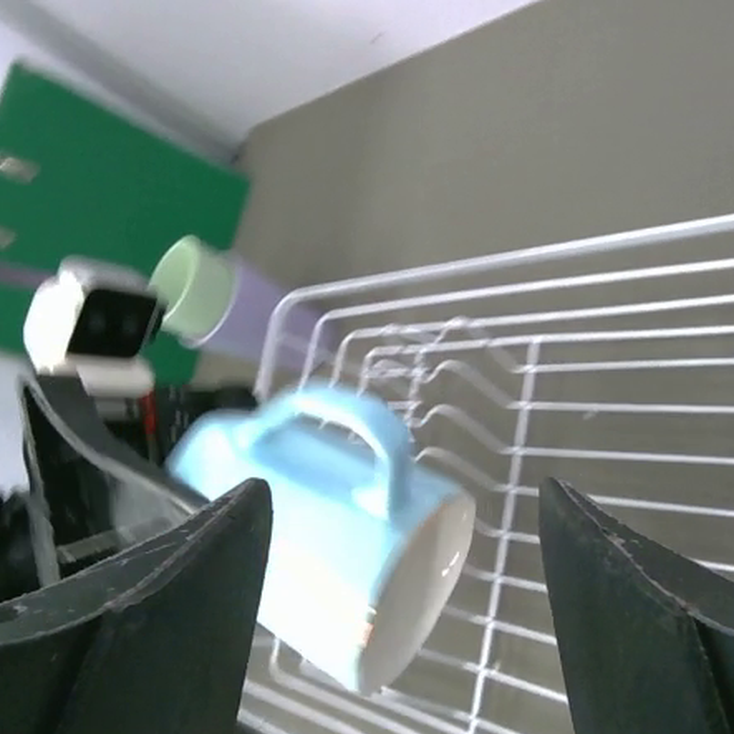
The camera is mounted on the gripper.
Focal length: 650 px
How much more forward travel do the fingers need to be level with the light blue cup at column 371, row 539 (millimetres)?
21
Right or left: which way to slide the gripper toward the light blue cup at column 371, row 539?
left
